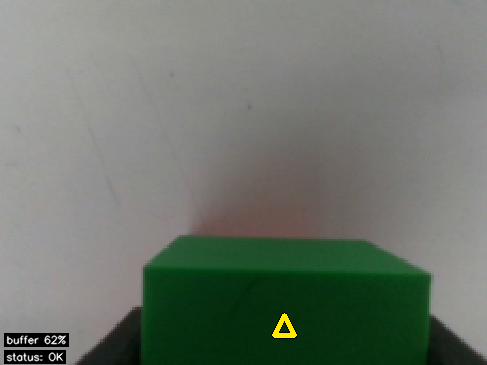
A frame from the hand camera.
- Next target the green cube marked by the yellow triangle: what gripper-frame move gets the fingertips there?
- right 0.0 inches; up 0.7 inches; back 0.6 inches
